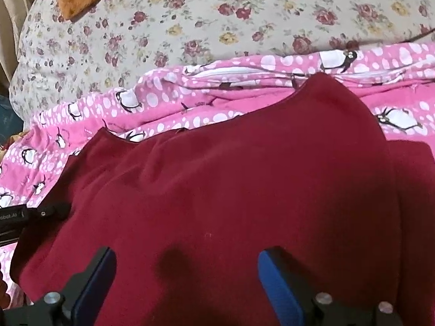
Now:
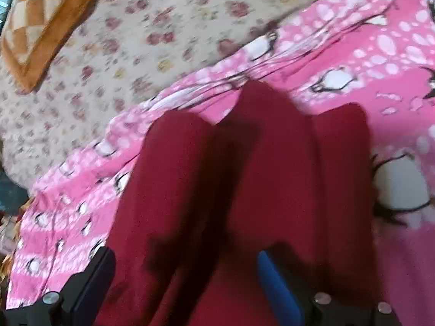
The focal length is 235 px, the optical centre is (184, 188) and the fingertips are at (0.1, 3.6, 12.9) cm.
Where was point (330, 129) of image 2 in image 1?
[402, 158]
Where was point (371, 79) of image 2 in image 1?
[433, 131]
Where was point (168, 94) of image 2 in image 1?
[224, 65]
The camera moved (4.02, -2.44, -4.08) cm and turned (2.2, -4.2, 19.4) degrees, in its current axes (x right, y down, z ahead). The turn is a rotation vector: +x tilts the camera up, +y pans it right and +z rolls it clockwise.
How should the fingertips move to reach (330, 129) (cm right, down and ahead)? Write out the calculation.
In image 1: (402, 158)
Lens distortion: too large to triangulate
Depth: about 13.7 cm
Right of the camera: about 10.2 cm
Down from the camera: about -4.1 cm
Offset = (right, down, depth) - fingertips = (10.2, -4.1, 13.7) - (0.1, 3.6, 12.9) = (10.1, -7.7, 0.8) cm
Between the fingers? no
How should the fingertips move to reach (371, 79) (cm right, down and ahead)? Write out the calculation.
In image 1: (433, 131)
Lens distortion: too large to triangulate
Depth: about 14.4 cm
Right of the camera: about 16.9 cm
Down from the camera: about -10.0 cm
Offset = (right, down, depth) - fingertips = (16.9, -10.0, 14.4) - (0.1, 3.6, 12.9) = (16.8, -13.6, 1.5) cm
Between the fingers? no
